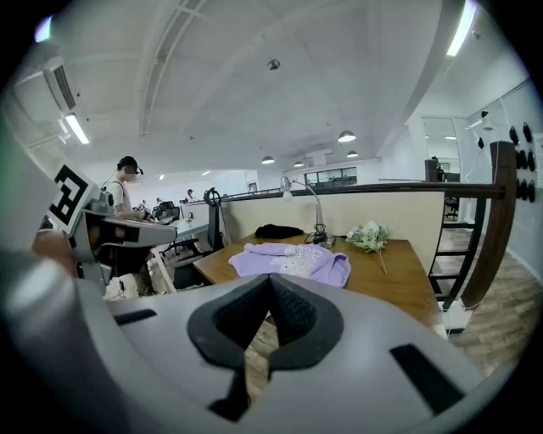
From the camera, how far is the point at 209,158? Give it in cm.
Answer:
Its depth is about 445 centimetres.
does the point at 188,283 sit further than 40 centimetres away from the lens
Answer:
yes
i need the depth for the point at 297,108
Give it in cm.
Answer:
Somewhere near 304 centimetres.
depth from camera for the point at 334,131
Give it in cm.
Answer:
Around 386 centimetres.
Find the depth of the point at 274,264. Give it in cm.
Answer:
About 54 centimetres from the camera.
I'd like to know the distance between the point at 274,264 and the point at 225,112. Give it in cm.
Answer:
Approximately 404 centimetres.
